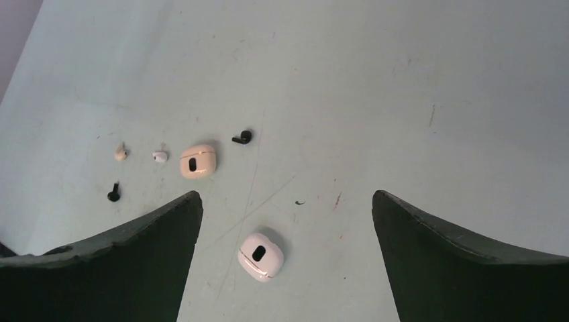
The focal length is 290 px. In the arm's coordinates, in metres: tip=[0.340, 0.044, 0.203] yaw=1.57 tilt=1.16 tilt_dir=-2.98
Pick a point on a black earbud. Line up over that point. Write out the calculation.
Black earbud: at (243, 139)
Spot straight below the gripper: (348, 215)
Offset right in the picture ≈ -0.130 m
Offset up in the picture ≈ 0.103 m
Picture right, in the arm's axes = (cos(yaw), sin(yaw)) = (cos(1.57), sin(1.57)) = (0.001, 1.000)
Picture up, in the arm's axes = (-sin(yaw), cos(yaw)) = (-1.000, 0.001)
Move = offset right * picture right + offset up * picture up = -0.130 * (0.001, 1.000) + 0.103 * (-1.000, 0.001) = (-0.103, -0.130) m
Goal = tip + move = (0.340, 0.044) + (-0.103, -0.130) = (0.237, -0.086) m
Length of the move = sqrt((-0.103)^2 + (-0.130)^2) = 0.166 m
Lined up to begin with (within 0.02 m)? 0.166 >= 0.02, so no
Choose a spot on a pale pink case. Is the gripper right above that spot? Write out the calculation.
Pale pink case: at (198, 157)
Spot straight below the gripper: (348, 215)
Offset right in the picture ≈ -0.191 m
Offset up in the picture ≈ 0.080 m
Picture right, in the arm's axes = (cos(yaw), sin(yaw)) = (cos(1.57), sin(1.57)) = (0.001, 1.000)
Picture up, in the arm's axes = (-sin(yaw), cos(yaw)) = (-1.000, 0.001)
Move = offset right * picture right + offset up * picture up = -0.191 * (0.001, 1.000) + 0.080 * (-1.000, 0.001) = (-0.080, -0.191) m
Goal = tip + move = (0.340, 0.044) + (-0.080, -0.191) = (0.260, -0.147) m
Length of the move = sqrt((-0.080)^2 + (-0.191)^2) = 0.207 m
Lined up (within 0.02 m)? 0.207 >= 0.02, so no
